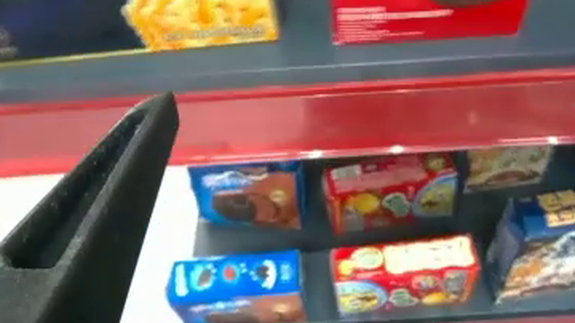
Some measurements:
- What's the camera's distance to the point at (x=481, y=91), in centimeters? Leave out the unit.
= 25
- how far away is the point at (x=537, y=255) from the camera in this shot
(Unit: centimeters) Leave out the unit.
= 49
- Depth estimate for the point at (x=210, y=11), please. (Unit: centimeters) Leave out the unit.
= 26
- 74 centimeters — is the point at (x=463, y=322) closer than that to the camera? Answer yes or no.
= yes
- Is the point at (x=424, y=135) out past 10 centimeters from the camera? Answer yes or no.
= yes
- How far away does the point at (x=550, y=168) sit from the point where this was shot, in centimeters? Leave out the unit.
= 61
